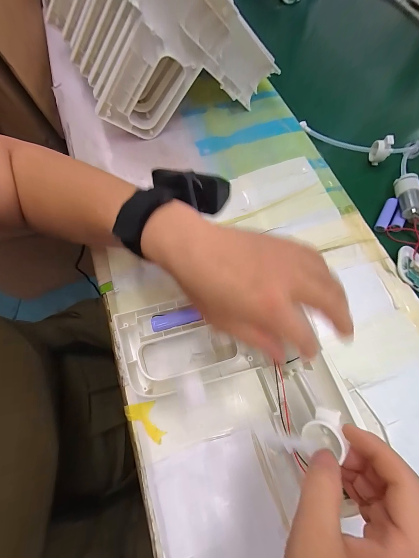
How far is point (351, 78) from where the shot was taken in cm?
88.6

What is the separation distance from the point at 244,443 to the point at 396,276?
25.5cm

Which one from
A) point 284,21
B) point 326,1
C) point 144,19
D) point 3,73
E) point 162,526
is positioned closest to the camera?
point 162,526

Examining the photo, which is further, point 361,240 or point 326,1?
point 326,1

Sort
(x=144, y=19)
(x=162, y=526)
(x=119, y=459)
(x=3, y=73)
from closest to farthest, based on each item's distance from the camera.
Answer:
(x=162, y=526) → (x=144, y=19) → (x=119, y=459) → (x=3, y=73)

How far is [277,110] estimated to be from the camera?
381mm

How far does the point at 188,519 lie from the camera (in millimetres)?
199

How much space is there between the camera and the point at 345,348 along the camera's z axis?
0.253m

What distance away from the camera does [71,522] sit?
0.248 metres

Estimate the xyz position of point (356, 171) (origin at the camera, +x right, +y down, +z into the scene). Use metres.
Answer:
(0.240, -0.175, 0.379)

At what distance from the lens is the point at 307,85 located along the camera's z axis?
94.2cm

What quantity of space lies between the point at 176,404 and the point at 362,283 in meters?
0.248

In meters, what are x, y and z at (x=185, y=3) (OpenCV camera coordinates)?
(-0.027, -0.308, 0.260)

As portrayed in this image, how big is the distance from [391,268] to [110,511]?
0.441m

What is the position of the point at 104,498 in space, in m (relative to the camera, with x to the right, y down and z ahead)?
(-0.122, 0.255, 0.270)

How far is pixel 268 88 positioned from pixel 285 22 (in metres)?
0.730

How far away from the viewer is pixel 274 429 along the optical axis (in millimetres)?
223

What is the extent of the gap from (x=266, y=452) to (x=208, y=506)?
0.220ft

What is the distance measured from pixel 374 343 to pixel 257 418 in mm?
149

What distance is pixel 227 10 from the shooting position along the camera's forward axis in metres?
0.264

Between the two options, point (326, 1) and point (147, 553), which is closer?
point (147, 553)

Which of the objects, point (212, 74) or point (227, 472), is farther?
point (212, 74)

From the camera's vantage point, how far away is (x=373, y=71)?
2.773 feet
